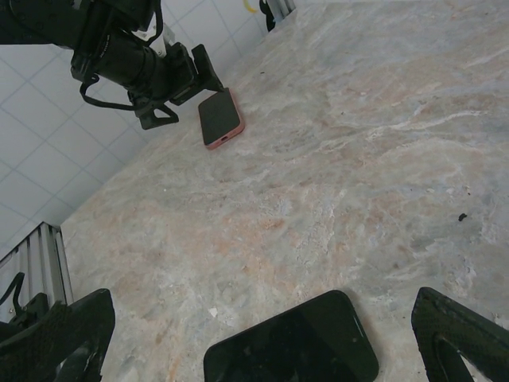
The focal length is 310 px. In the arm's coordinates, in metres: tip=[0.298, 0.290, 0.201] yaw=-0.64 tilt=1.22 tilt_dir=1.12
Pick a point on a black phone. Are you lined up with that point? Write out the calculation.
Black phone: at (315, 342)
Spot straight below the gripper: below the picture
Error right in the picture: about -0.044 m
Error up in the picture: about 0.039 m
Picture right, in the arm's axes = (cos(yaw), sin(yaw)) = (cos(-0.64), sin(-0.64)) = (0.802, -0.597)
Picture up, in the arm's axes = (-sin(yaw), cos(yaw)) = (0.597, 0.802)
Move = error right * picture right + error up * picture up = -0.044 * (0.802, -0.597) + 0.039 * (0.597, 0.802) = (-0.012, 0.058) m
Target = tip + move = (0.298, 0.290) + (-0.012, 0.058) = (0.286, 0.348) m
Length of the move = sqrt((-0.012)^2 + 0.058^2) = 0.059 m
Lined up (within 0.02 m)? 0.059 >= 0.02, so no
